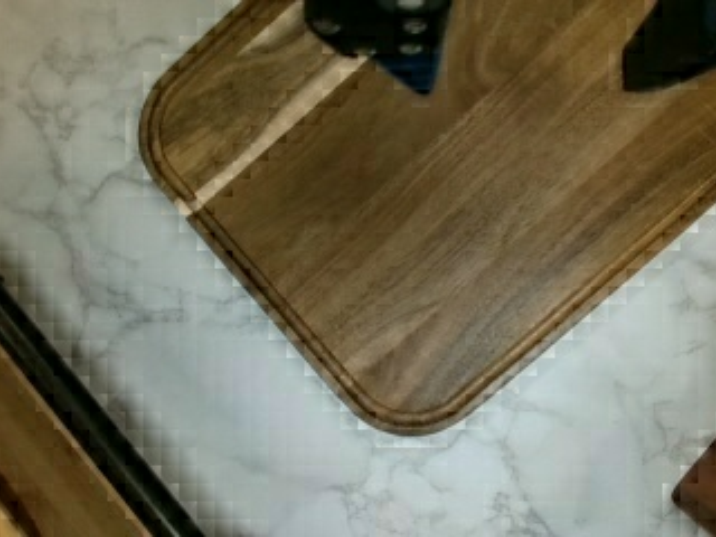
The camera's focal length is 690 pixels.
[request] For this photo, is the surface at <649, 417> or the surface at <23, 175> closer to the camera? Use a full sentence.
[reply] Of the two, the surface at <649, 417> and the surface at <23, 175>, the one nearest the camera is the surface at <649, 417>.
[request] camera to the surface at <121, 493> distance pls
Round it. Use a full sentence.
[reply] The image puts the surface at <121, 493> at a depth of 39 centimeters.
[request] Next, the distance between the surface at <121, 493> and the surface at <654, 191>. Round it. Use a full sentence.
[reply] Measured point to point, the surface at <121, 493> and the surface at <654, 191> are 37 centimeters apart.
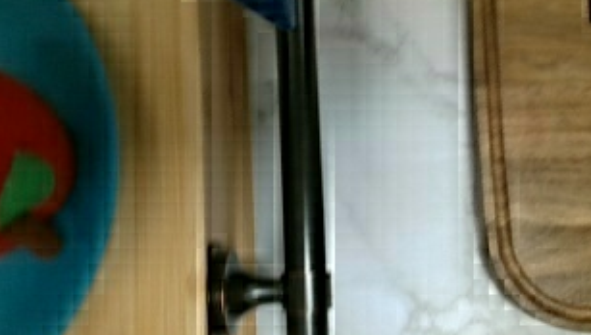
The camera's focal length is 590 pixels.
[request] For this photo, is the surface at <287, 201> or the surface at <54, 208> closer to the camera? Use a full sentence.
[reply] Of the two, the surface at <287, 201> and the surface at <54, 208>, the one nearest the camera is the surface at <54, 208>.
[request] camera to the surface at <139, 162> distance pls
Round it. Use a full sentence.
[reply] The image puts the surface at <139, 162> at a depth of 26 centimeters.
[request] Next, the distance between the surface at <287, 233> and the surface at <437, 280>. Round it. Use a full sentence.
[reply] Measured point to point, the surface at <287, 233> and the surface at <437, 280> are 12 centimeters apart.
